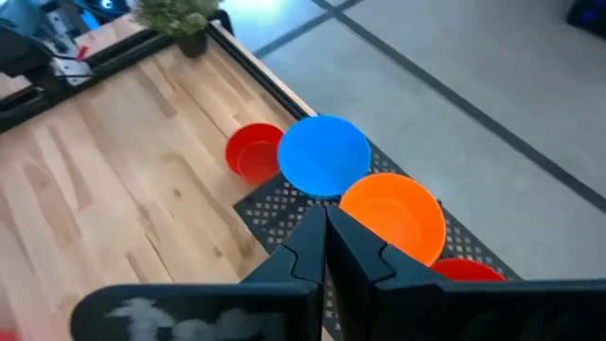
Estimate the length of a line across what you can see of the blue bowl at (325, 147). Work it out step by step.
Actual span ~ 11.5 cm
Edge pixels: (289, 181), (356, 128)
Apparent span = sqrt((356 - 289)**2 + (181 - 128)**2) = 85 px
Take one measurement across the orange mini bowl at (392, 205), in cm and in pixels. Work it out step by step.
Actual span ~ 11.5 cm
Edge pixels: (358, 181), (444, 242)
Apparent span = sqrt((444 - 358)**2 + (242 - 181)**2) = 105 px
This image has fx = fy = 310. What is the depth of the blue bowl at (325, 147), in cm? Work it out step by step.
Distance from the camera = focal length * actual span / apparent span = 310 * 11.5 / 85 = 41.9 cm
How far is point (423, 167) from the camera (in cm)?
153.5
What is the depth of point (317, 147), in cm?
43.1
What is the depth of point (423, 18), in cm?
206.6
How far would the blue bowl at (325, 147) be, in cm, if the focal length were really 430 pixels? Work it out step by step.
Distance from the camera = focal length * actual span / apparent span = 430 * 11.5 / 85 = 58.2 cm
